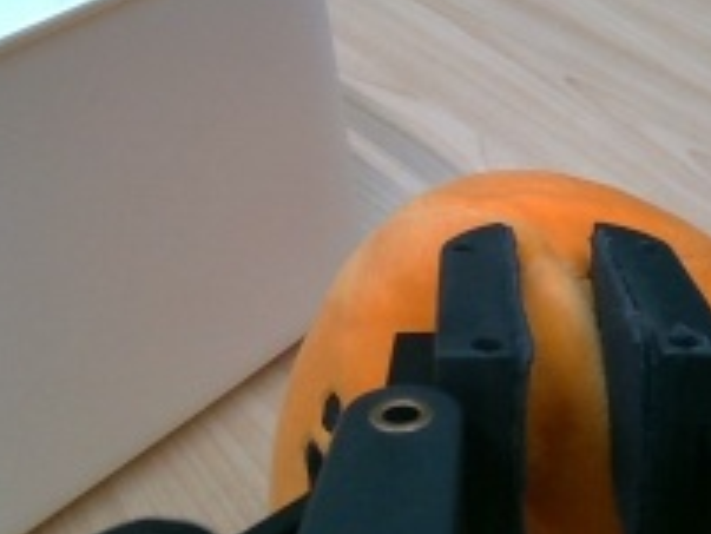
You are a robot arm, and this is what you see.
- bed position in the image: Not in view.
- depth of the spot at pixel 295,153: 21.8 cm.
- depth of the spot at pixel 627,167: 31.6 cm.
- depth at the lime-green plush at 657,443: Lime-green plush not found.
